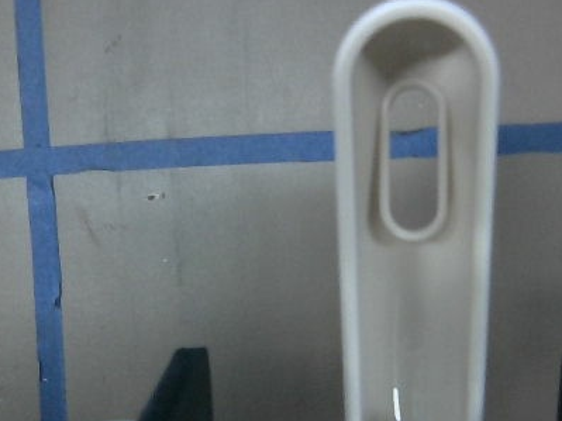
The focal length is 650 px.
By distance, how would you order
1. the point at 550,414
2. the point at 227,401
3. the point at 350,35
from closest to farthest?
1. the point at 350,35
2. the point at 550,414
3. the point at 227,401

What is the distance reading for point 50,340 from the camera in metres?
0.24

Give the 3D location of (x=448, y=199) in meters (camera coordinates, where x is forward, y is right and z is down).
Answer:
(0.205, 0.053, -0.004)

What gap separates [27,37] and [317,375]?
0.508 feet

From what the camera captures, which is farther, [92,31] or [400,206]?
[92,31]

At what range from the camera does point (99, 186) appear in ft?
0.76

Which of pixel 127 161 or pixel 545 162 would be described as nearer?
pixel 545 162

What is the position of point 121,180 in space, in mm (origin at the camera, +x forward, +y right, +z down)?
(231, -55, -10)

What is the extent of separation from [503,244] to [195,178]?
0.346 feet

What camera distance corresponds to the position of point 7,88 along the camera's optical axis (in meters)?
0.24

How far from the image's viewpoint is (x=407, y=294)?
0.20 m

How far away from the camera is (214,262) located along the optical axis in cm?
22.5

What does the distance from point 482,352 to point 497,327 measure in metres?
0.01

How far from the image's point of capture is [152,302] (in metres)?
0.23

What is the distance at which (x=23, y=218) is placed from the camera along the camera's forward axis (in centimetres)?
23.8

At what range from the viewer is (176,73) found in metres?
0.23

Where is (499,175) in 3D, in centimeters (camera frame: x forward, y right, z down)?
(20.6, 7.1, -1.1)

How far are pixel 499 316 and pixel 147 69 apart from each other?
0.474 ft

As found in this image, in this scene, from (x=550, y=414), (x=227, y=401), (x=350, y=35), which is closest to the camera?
(x=350, y=35)

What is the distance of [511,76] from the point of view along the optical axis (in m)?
0.21

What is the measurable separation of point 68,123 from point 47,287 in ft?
0.19

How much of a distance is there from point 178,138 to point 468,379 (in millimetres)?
125

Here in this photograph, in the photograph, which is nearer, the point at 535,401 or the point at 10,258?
the point at 535,401
